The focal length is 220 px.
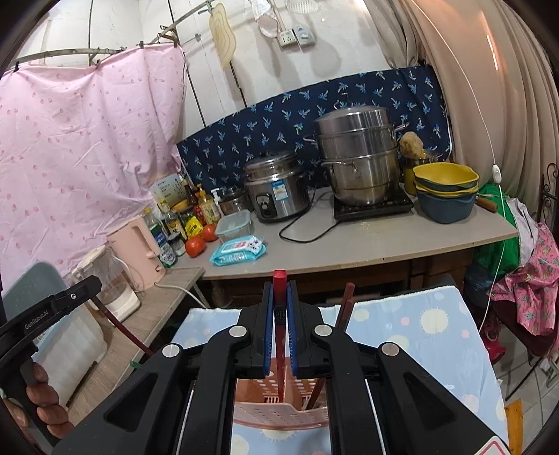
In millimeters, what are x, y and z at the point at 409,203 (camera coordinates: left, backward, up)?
(-428, -628, 105)

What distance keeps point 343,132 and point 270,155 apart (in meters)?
0.35

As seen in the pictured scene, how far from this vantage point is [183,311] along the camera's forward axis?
1.970 ft

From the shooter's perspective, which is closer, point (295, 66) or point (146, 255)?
point (146, 255)

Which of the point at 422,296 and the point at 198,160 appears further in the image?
the point at 198,160

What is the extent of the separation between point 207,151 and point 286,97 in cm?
53.0

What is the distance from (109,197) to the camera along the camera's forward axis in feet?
2.27

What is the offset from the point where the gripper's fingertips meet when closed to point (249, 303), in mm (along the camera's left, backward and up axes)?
(133, -734, -246)

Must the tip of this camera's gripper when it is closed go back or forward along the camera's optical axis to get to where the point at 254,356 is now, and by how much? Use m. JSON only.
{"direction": "back", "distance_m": 0.062}

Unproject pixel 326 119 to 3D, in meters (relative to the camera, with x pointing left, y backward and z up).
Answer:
(-0.145, -0.612, 0.369)

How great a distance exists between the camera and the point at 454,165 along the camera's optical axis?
545 millimetres

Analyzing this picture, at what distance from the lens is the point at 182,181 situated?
3.868 ft

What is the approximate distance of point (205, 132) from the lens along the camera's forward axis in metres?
1.04

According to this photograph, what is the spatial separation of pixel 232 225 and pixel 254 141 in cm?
47.6

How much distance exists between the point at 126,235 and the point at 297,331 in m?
0.73

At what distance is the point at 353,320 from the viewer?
40.2 cm

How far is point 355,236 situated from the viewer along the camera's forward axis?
0.64 meters

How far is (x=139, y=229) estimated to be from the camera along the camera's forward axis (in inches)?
23.94

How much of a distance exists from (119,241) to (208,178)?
2.404 ft

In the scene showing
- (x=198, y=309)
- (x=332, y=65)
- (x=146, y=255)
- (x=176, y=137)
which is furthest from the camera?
(x=176, y=137)

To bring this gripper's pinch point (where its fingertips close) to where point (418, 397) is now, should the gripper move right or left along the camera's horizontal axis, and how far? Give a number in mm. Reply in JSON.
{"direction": "right", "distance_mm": 42}

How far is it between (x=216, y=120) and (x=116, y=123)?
0.58 metres

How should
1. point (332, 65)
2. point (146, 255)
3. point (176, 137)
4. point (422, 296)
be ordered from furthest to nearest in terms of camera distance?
point (176, 137), point (332, 65), point (146, 255), point (422, 296)

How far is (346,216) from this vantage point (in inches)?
27.78

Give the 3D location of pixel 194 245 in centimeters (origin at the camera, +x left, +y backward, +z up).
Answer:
(35.3, -83.1, -4.1)

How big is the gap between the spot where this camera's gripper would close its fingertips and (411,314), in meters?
0.37

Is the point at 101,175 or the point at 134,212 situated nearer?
the point at 101,175
